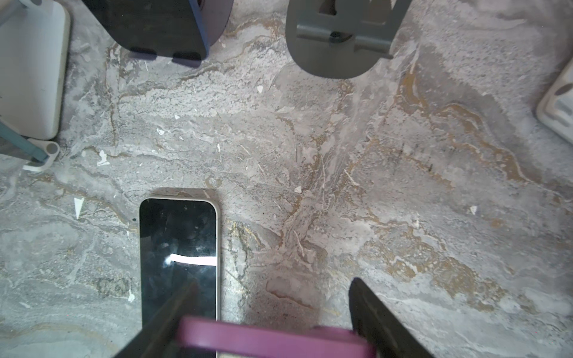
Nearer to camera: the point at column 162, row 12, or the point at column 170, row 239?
The point at column 162, row 12.
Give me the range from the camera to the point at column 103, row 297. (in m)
~0.191m.
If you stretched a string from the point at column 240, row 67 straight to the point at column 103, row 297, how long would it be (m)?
~0.238m.
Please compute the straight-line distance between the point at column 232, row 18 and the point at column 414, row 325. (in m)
~0.289m.
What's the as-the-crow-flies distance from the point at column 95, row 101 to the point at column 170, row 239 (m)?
~0.134m.
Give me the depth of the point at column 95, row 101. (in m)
~0.180m.
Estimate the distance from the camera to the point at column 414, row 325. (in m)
~0.171m.
